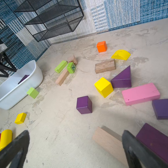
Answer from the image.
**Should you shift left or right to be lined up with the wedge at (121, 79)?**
Right, judging by the image.

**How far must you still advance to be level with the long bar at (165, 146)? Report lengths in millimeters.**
19mm from the fingertips.

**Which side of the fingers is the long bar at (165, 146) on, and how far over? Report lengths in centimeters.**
Around 12.5cm right.

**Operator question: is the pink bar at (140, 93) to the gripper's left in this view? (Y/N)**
N

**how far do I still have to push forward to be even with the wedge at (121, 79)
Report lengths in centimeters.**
Close to 13.2cm.

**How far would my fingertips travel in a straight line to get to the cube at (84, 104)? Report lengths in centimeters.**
Around 12.5cm, I'd say.

